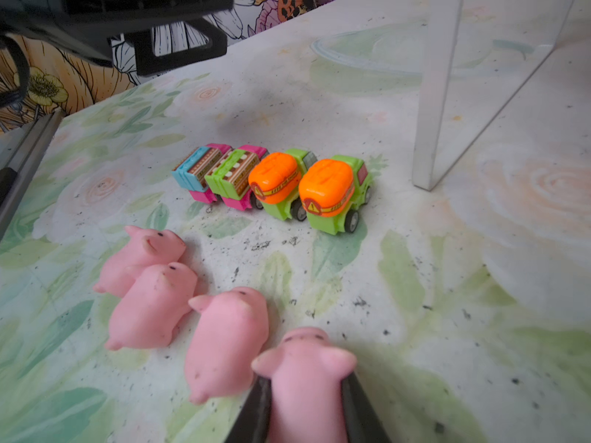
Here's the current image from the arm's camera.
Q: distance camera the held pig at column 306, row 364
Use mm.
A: 79mm, roughly.
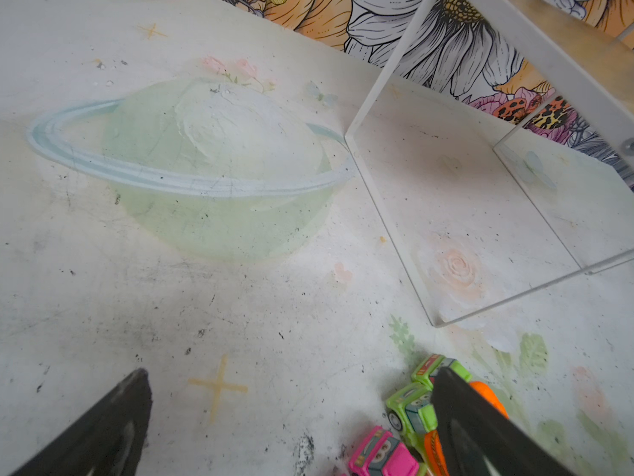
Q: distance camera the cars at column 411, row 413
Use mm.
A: 181mm, roughly.
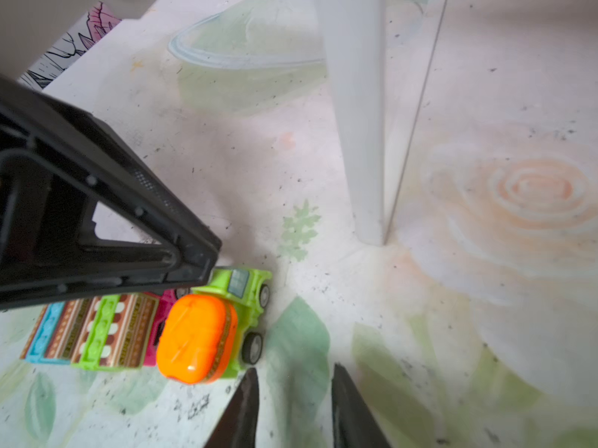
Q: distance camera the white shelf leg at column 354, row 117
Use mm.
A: 63mm, roughly.
